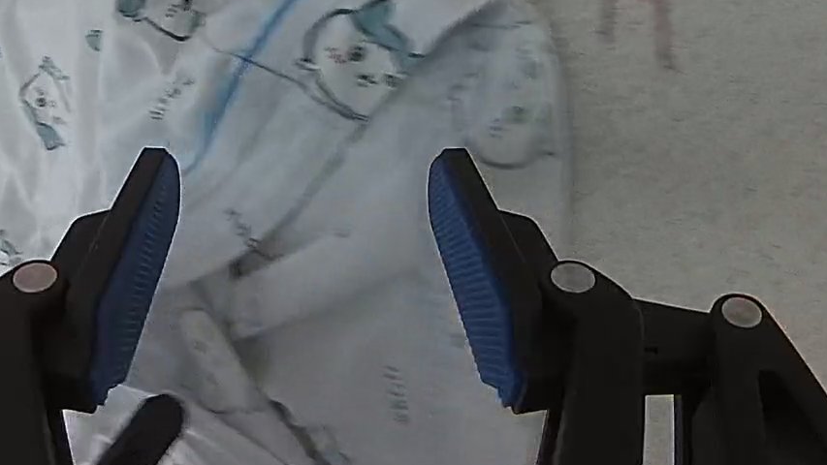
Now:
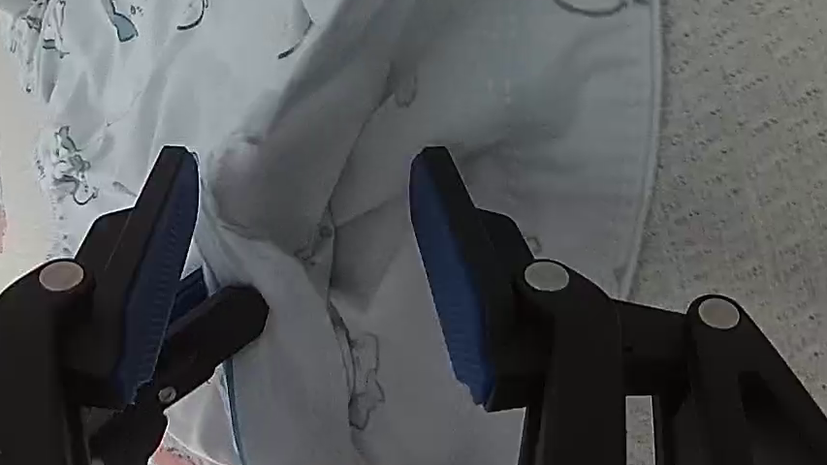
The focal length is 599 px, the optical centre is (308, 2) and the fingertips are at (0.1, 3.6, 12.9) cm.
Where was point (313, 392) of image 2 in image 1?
[282, 464]
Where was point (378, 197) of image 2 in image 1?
[304, 309]
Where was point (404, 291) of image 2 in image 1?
[349, 386]
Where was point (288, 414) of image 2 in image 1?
out of view
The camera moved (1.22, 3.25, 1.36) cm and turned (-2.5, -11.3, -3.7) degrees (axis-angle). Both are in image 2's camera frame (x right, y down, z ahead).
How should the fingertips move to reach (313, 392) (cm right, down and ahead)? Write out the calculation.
Same point in image 1: (282, 464)
Lens distortion: too large to triangulate
Estimated depth ≈ 12.5 cm
Right of the camera ≈ 0.1 cm
Down from the camera ≈ 9.6 cm
Offset = (right, down, depth) - fingertips = (0.1, 9.6, 12.5) - (0.1, 3.6, 12.9) = (0.0, 6.0, -0.4) cm
Between the fingers? no
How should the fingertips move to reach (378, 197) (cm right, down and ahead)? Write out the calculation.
Same point in image 1: (304, 309)
Lens distortion: too large to triangulate
Estimated depth ≈ 13.9 cm
Right of the camera ≈ 1.7 cm
Down from the camera ≈ 4.7 cm
Offset = (right, down, depth) - fingertips = (1.7, 4.7, 13.9) - (0.1, 3.6, 12.9) = (1.6, 1.1, 1.0) cm
Between the fingers? maybe
